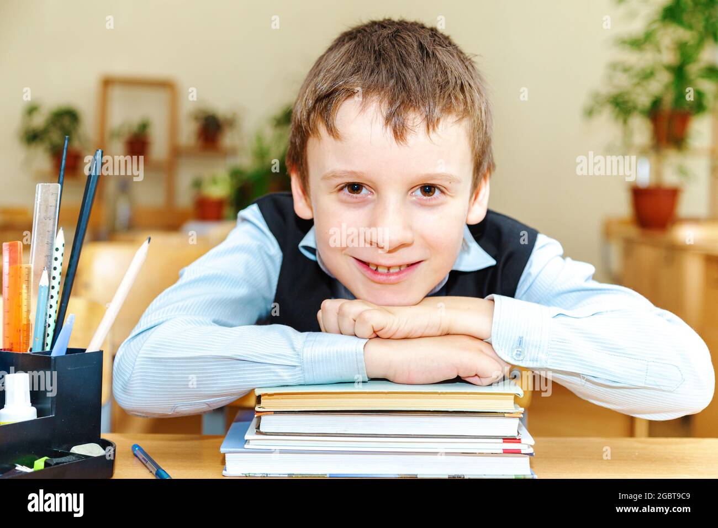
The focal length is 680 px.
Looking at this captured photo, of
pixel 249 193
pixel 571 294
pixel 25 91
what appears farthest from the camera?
pixel 25 91

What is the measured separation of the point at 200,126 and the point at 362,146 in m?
4.94

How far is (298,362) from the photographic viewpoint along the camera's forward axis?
0.68 meters

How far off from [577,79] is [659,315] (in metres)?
4.40

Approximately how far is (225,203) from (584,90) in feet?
8.78

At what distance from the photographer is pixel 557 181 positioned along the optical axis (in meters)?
4.97

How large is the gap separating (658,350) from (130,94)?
5.50 metres

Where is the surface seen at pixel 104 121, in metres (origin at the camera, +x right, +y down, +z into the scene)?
(-2.07, -1.16, 5.51)

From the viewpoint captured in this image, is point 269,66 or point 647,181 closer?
point 647,181

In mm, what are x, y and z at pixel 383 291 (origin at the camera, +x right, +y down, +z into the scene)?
(30, 34, 820)

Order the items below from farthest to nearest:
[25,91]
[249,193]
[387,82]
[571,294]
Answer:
1. [25,91]
2. [249,193]
3. [571,294]
4. [387,82]

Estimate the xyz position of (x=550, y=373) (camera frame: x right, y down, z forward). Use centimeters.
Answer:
(22, 12, 76)

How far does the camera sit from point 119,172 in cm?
523

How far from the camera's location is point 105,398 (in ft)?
3.40

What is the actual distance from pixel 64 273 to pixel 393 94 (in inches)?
37.7

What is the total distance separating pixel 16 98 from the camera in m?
5.56

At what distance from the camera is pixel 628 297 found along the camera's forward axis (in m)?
0.84

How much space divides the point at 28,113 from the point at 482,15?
141 inches

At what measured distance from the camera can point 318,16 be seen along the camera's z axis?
5.35 meters

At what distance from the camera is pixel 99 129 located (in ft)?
18.1

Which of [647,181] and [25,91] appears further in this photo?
[25,91]

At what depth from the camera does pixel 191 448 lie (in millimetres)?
705

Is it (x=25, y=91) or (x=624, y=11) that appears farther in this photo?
(x=25, y=91)
